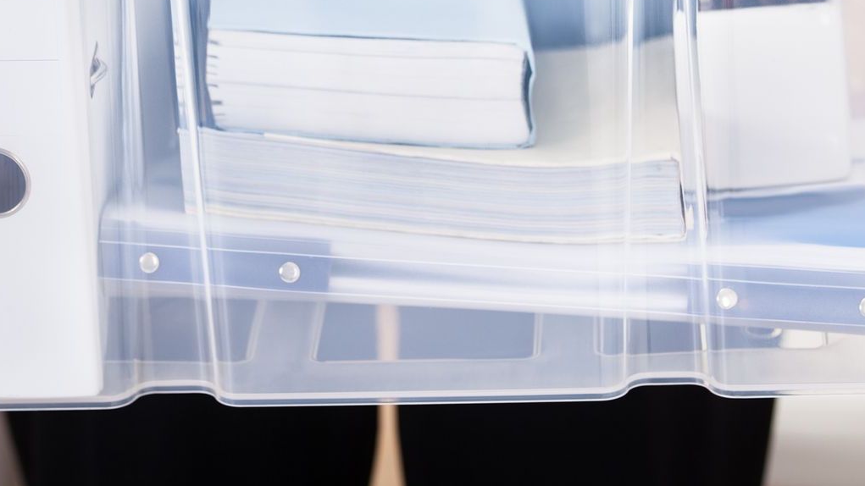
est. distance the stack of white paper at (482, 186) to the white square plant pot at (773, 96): 13 centimetres
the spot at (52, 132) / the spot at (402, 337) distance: 19 centimetres
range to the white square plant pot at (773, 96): 89 centimetres
